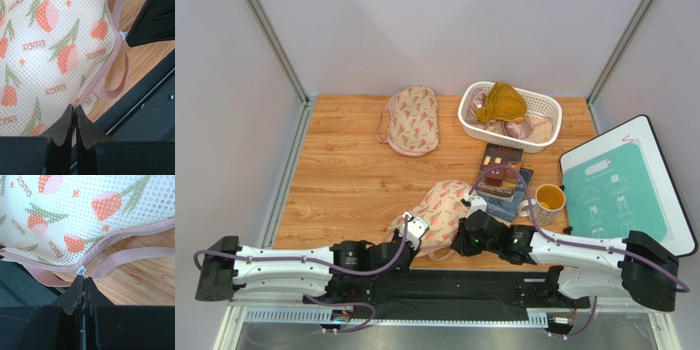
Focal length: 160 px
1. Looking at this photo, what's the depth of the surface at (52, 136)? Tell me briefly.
About 7.6 cm from the camera.
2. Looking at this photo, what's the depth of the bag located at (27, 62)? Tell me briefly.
Somewhere near 15.2 cm.
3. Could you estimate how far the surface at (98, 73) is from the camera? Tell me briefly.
Looks like 15.8 cm.
